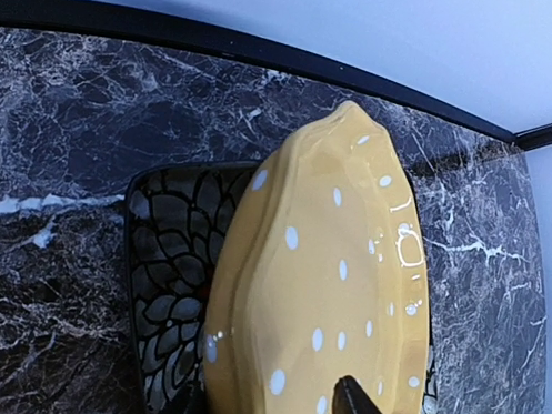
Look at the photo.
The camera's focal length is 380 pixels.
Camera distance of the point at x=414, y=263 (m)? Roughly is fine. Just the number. 0.22
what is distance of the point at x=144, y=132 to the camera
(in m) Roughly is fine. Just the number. 0.17
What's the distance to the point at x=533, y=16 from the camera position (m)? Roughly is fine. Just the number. 0.23
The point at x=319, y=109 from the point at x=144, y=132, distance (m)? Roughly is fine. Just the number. 0.12
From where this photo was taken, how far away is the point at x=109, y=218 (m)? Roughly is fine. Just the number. 0.15
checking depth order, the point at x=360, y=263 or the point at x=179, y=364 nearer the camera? point at x=179, y=364
